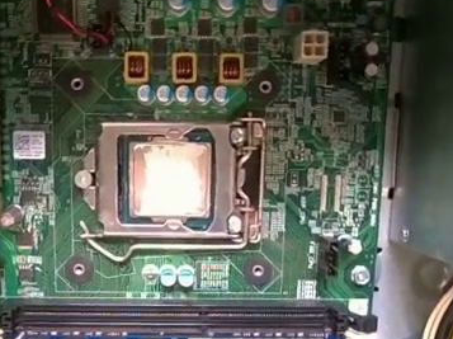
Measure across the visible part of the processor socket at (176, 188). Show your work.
Real size ≈ 7.3 cm
Edges: (83, 191), (262, 187)
Size in pixels = √((262 - 83)² + (191 - 187)²) = 179 px
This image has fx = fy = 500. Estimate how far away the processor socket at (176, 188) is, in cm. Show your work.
Depth = focal length · real size / size in pixels = 500 · 7.3 / 179 = 20.4 cm
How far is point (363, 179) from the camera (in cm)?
20.6
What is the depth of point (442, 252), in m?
0.178
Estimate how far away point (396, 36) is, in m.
0.204
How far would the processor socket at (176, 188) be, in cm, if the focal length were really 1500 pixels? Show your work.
Depth = focal length · real size / size in pixels = 1500 · 7.3 / 179 = 61.2 cm
